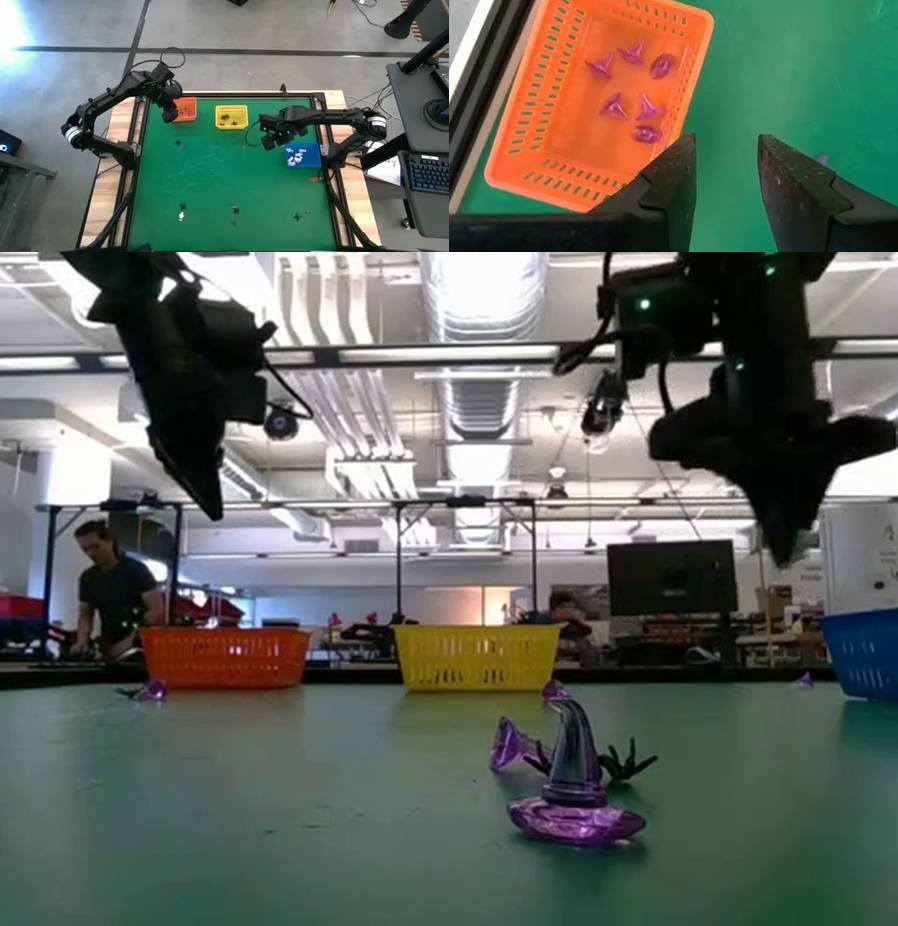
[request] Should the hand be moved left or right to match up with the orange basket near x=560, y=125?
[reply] left
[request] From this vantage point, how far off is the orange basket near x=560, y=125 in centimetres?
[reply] 26 cm
